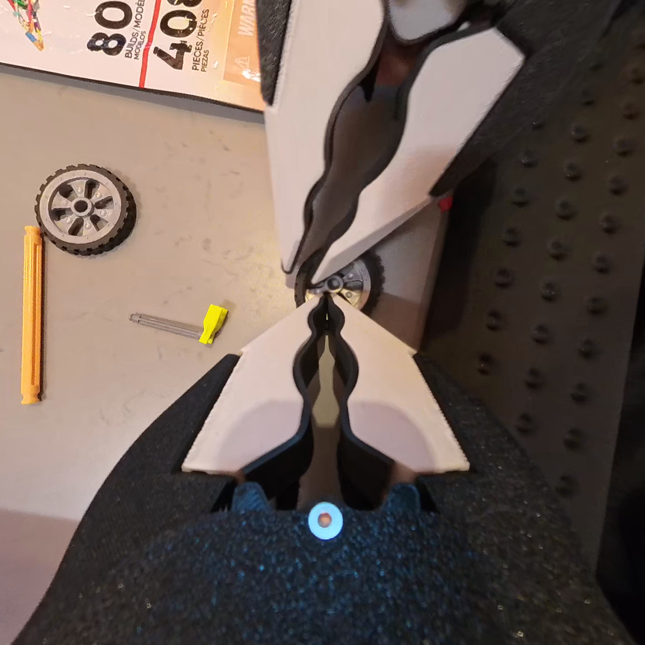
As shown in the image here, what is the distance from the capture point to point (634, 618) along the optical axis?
131 millimetres

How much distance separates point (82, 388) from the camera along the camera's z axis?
0.486ft

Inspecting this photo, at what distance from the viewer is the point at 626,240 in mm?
145

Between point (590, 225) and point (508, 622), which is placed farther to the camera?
point (590, 225)

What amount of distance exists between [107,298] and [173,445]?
4.75 inches

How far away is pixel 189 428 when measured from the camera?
0.072m

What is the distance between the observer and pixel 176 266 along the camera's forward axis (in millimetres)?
158

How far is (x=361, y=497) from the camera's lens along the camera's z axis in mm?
144

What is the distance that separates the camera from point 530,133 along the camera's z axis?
15.1 centimetres

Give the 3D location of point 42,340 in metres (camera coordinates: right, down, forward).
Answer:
(-0.138, 0.010, 0.151)

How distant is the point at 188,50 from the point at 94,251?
11.6 centimetres

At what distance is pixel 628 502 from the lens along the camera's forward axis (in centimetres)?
13.8

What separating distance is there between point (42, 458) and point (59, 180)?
0.446 feet

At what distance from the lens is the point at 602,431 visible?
5.22 inches

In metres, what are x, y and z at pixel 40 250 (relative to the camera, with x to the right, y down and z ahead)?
(-0.141, -0.035, 0.154)

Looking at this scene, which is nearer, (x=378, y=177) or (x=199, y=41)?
(x=378, y=177)

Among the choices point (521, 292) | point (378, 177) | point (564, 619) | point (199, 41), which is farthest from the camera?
point (199, 41)

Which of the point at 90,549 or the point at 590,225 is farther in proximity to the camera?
the point at 590,225

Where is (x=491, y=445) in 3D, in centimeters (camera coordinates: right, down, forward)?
(3.9, 2.9, 6.6)

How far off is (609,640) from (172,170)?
214 mm

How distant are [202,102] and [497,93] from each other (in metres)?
0.153

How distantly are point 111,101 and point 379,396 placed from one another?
0.209 meters

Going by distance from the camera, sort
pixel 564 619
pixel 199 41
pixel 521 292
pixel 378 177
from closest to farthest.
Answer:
pixel 564 619 < pixel 378 177 < pixel 521 292 < pixel 199 41
